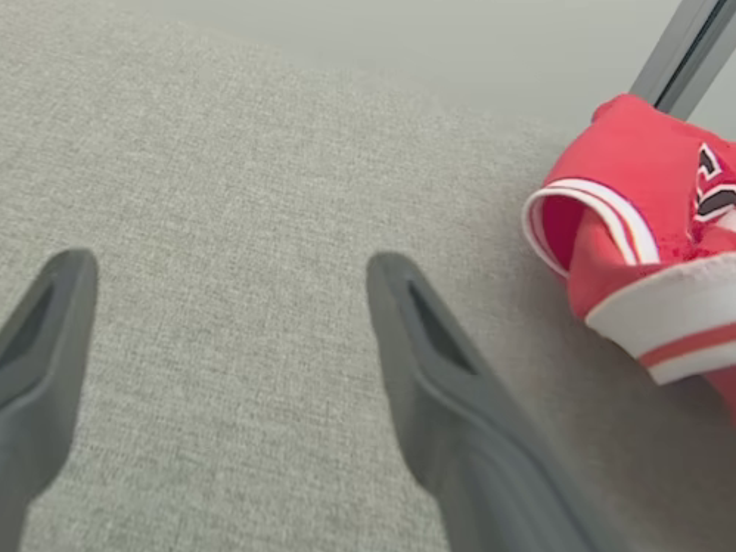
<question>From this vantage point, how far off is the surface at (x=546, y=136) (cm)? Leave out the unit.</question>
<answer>39.6</answer>
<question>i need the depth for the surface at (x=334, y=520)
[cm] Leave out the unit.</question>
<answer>17.9</answer>
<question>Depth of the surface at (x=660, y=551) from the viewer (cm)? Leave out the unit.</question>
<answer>20.4</answer>
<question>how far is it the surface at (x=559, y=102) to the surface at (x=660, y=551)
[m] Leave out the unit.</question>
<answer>0.593</answer>
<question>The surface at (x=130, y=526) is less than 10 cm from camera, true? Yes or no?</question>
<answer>No</answer>
